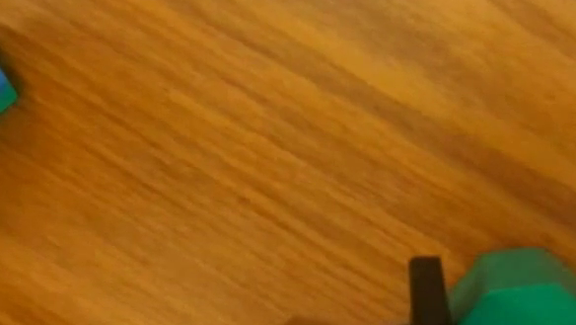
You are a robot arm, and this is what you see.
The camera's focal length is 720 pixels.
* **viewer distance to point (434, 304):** 14 centimeters
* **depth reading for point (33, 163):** 24 centimeters
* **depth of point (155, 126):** 22 centimeters
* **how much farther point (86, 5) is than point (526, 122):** 3 centimeters
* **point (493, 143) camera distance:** 20 centimeters
